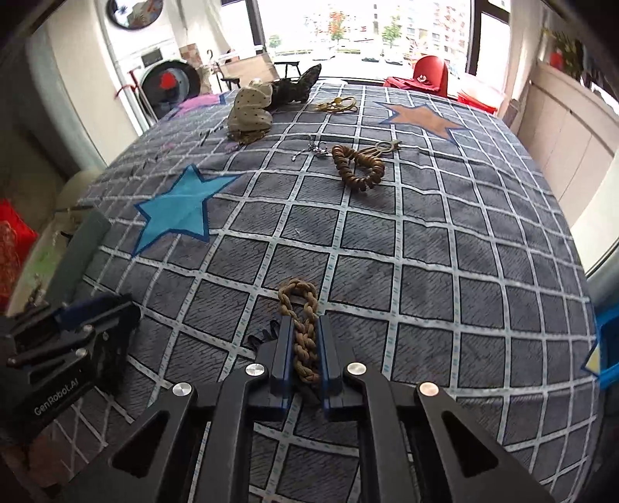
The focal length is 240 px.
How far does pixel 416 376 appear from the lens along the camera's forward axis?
0.108 metres

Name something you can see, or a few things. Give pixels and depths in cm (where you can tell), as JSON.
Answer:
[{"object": "braid", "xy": [302, 325], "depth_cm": 12.7}, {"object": "gold chain", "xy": [337, 105]}, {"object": "bead bracelet", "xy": [358, 166]}, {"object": "dotted scrunchie", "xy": [250, 105], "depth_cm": 25.1}]

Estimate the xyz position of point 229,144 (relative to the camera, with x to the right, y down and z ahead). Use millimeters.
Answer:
(-92, -150, 262)

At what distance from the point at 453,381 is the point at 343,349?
3.06 inches

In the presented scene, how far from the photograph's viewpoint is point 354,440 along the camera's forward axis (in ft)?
0.312

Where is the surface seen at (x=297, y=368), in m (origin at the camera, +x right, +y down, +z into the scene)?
(-0.003, 0.052, 0.112)

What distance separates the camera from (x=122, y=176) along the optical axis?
28.1 centimetres

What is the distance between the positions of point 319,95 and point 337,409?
43.7 cm

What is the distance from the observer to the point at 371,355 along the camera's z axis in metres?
0.119

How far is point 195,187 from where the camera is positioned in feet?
0.721

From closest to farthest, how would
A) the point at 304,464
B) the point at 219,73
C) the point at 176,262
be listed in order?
the point at 304,464, the point at 176,262, the point at 219,73

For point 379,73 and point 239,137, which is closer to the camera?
point 239,137

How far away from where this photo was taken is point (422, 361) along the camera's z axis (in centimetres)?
11.2

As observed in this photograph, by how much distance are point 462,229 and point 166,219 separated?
26.0 cm

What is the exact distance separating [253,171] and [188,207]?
72 millimetres

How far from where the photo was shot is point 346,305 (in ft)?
0.446

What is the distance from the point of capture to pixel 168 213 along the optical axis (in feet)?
0.670

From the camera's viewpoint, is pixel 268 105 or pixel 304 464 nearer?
pixel 304 464
